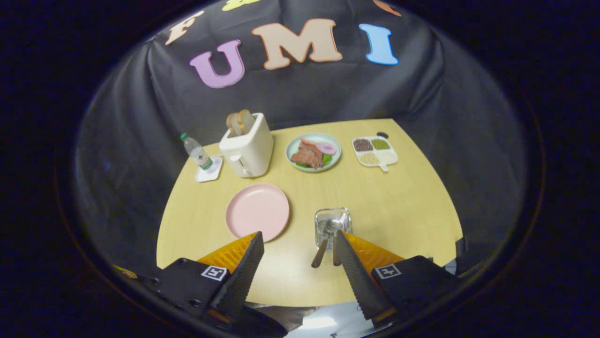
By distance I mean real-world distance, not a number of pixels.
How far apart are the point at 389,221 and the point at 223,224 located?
512mm

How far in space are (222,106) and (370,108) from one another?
78.4 centimetres

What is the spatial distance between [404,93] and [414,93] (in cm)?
7.6

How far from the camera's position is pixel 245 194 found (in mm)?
486

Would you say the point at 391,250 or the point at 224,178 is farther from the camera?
the point at 224,178

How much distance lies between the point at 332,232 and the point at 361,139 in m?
0.435

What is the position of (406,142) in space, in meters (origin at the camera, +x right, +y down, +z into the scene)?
(0.489, -0.180, 0.592)

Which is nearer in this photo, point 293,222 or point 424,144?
point 293,222

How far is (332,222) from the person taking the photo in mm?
383

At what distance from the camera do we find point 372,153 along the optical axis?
20.89 inches

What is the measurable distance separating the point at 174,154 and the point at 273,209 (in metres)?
0.854

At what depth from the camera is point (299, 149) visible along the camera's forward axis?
598mm

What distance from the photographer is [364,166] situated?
0.521 m

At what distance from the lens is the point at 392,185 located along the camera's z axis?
454 mm

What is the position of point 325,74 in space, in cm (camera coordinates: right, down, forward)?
(10.1, -52.3, 54.7)

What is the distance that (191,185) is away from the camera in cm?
55.8

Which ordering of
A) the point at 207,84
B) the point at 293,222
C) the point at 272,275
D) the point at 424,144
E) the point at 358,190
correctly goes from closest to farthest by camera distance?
the point at 272,275, the point at 293,222, the point at 358,190, the point at 207,84, the point at 424,144

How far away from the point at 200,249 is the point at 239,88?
0.788m

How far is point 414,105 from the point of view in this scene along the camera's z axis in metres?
0.603

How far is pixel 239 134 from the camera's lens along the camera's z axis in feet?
1.545

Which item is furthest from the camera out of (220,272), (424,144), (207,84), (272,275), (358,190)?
(424,144)

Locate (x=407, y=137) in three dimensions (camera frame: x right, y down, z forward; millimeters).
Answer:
(519, -216, 615)

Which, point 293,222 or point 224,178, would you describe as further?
point 224,178
